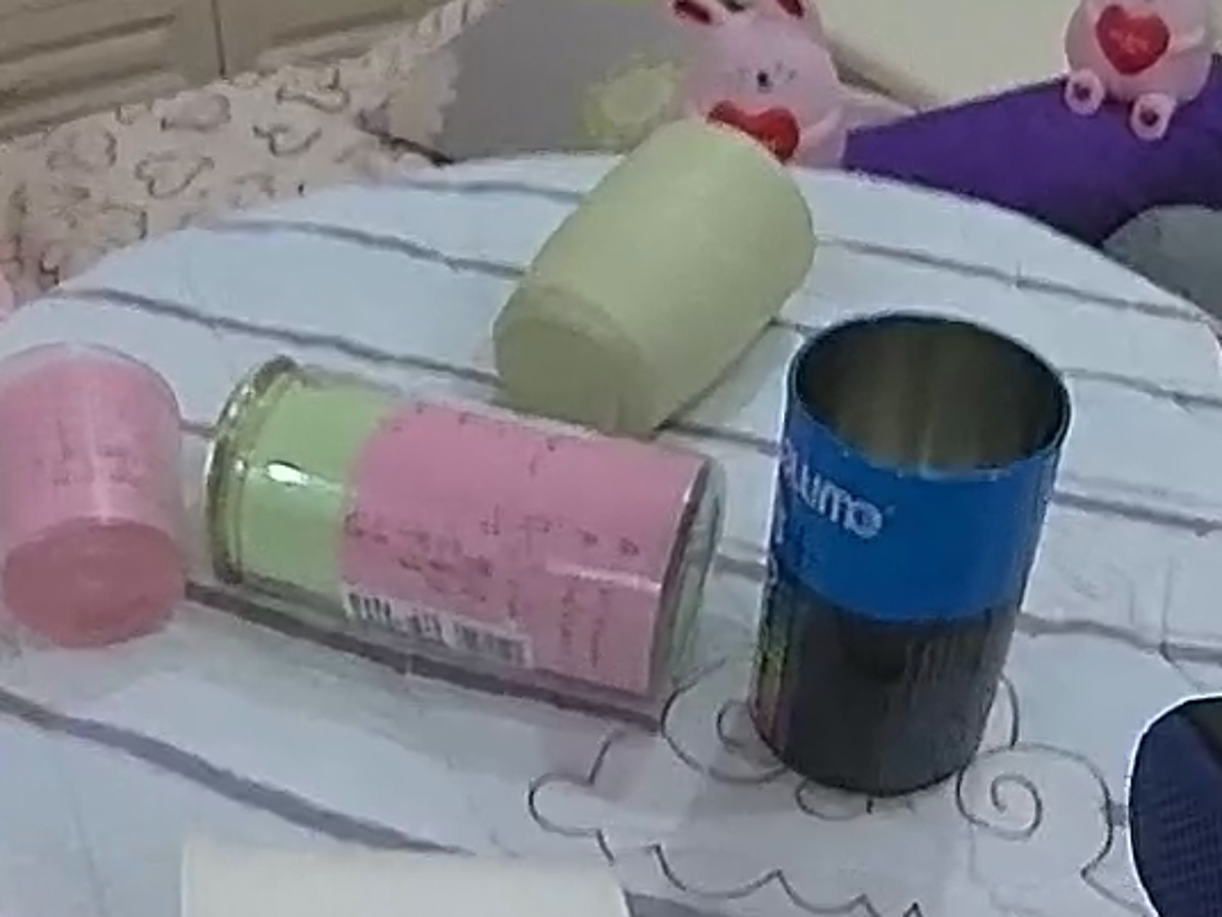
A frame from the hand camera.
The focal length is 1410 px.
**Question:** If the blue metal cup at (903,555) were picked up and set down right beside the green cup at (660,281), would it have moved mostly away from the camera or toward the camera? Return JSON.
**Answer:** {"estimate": "away from the camera"}

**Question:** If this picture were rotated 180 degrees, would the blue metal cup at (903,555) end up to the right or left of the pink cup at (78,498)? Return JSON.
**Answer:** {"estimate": "left"}

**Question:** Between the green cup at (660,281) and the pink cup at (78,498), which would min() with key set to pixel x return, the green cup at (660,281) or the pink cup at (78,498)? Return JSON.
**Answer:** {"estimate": "the pink cup"}

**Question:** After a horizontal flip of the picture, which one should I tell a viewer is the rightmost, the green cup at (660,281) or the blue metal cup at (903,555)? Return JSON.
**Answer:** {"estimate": "the green cup"}

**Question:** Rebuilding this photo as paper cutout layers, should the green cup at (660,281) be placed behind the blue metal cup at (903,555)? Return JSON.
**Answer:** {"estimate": "yes"}

